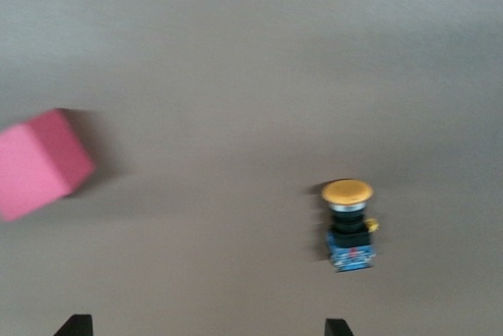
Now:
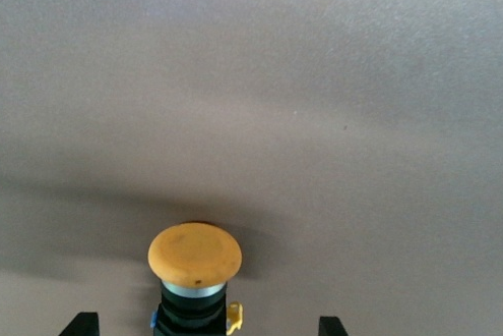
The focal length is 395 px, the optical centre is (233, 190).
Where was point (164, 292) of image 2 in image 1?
[335, 214]
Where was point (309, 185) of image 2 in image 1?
[394, 147]
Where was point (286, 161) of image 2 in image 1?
[380, 137]
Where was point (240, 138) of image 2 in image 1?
[355, 131]
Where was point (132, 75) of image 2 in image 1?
[303, 114]
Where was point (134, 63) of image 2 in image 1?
[303, 109]
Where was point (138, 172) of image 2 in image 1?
[309, 159]
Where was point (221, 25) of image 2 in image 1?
[339, 83]
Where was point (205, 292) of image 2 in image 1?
[357, 207]
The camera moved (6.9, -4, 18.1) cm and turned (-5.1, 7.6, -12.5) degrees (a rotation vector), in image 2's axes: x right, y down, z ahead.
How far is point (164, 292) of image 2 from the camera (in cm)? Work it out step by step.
In image 1: (335, 214)
Lens distortion: small
With the camera's turn undone = (335, 214) rotated by (5.1, -7.6, 12.5) degrees = (277, 194)
Disparity in x = 277 - 164 = 113 px
Pixels from centre = 277 - 233 = 44 px
Depth = (focal length * move right - pixels from centre * move ahead) / disparity = (395 * 6.9 - 44 * 18.1) / 113 = (2725.5 - 796.4) / 113 = 1929.1 / 113 = 17.1 cm
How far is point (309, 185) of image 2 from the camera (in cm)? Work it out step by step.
In image 1: (394, 147)
Lens distortion: small
With the camera's turn undone = (394, 147) rotated by (5.1, -7.6, 12.5) degrees = (346, 143)
Disparity in y = 143 - 185 = -42 px
Pixels from centre = 143 - 190 = -47 px
Depth = (focal length * move down - pixels from centre * move ahead) / disparity = (395 * (-4) - (-47) * 18.1) / (-42) = (-1580 - (-850.7)) / (-42) = -729.3 / (-42) = 17.4 cm
